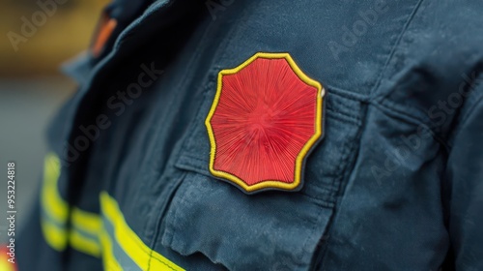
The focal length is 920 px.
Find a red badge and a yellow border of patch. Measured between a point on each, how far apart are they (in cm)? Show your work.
Red badge: pixel (264, 123), depth ≈ 60.6 cm
Yellow border of patch: pixel (303, 150), depth ≈ 58.8 cm
Gap in the image plane ≈ 3.0 cm
Depth gap = 60.6 − 58.8 = 1.8 cm
Distance = √(gap in the image plane² + depth gap²) = √(3.0² + 1.8²) = 3.5 cm
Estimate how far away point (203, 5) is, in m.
0.694
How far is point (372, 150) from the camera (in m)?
0.572
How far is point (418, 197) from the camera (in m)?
0.569
